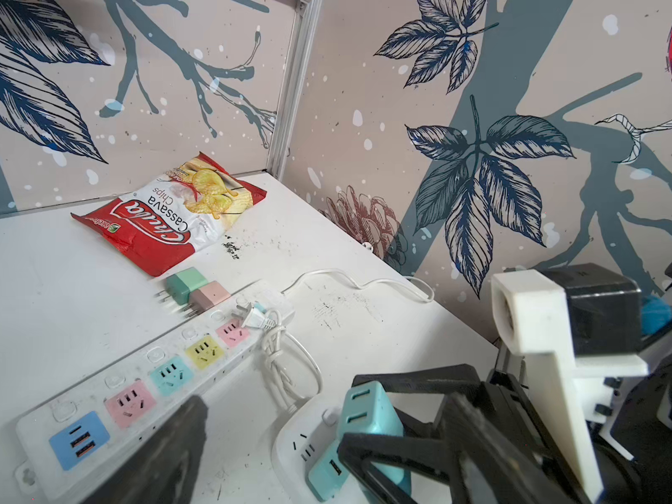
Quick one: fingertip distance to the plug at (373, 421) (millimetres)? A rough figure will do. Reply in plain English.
The straight-line distance between the gripper tips and the plug at (373, 421) is 74 mm.
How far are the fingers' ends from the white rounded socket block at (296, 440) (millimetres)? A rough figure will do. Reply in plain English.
The gap from the gripper tips to the white rounded socket block at (296, 440) is around 259 mm.
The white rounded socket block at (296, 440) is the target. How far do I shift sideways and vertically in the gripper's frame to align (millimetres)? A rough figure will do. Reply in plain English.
In the gripper frame, pointing the fingers straight at the white rounded socket block at (296, 440) calls for a shift of 26 mm to the left and 226 mm down.
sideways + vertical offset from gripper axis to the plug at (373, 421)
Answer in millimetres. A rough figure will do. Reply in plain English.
Aligning the claw with the plug at (373, 421) in the gripper's frame takes 28 mm to the right and 59 mm down.
